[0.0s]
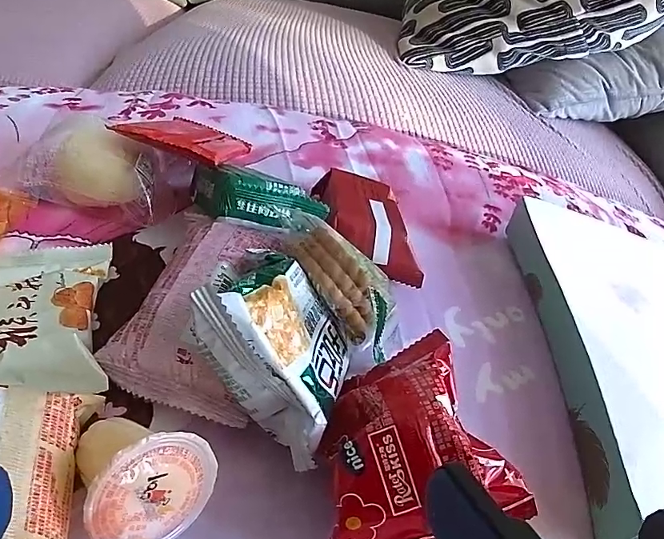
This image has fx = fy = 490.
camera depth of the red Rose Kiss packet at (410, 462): 15 cm
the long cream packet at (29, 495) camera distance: 11 cm
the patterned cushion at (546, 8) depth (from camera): 49 cm
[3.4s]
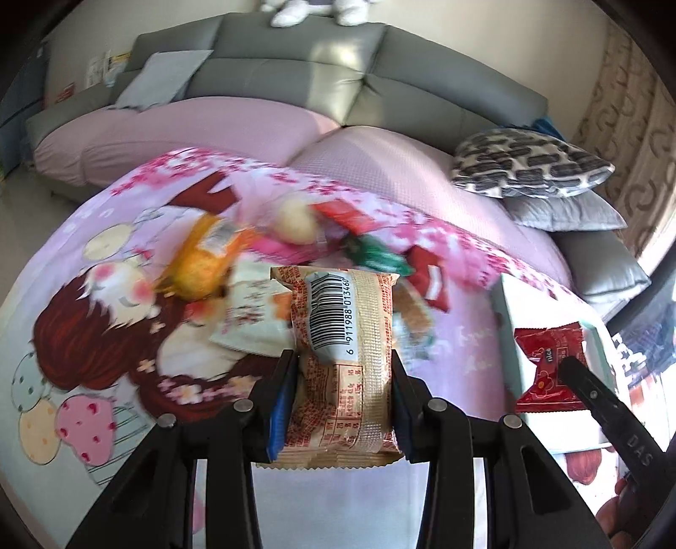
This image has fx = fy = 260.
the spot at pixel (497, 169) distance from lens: 46 cm
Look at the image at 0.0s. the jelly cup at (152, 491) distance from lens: 13 cm
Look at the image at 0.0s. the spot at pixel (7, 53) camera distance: 47 cm
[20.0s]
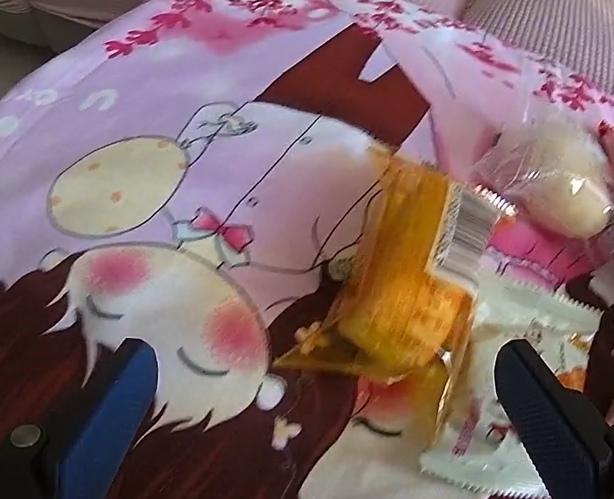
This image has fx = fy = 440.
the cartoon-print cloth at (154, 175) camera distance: 19 cm
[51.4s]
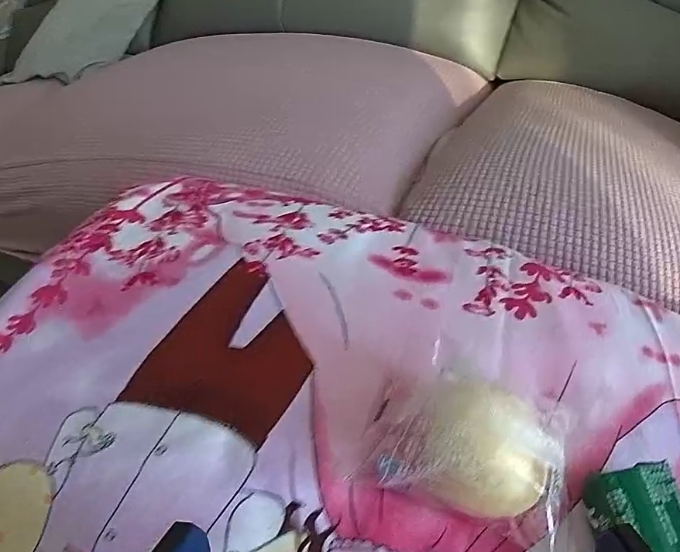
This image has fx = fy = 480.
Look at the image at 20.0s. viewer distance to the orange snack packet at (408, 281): 14 cm
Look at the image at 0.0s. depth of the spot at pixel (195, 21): 60 cm
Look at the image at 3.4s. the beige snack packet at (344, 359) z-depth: 9 cm
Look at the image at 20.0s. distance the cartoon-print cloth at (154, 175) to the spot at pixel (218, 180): 3 cm
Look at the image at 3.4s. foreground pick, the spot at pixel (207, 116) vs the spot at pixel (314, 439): The spot at pixel (314, 439)
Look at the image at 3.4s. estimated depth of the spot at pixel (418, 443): 7 cm
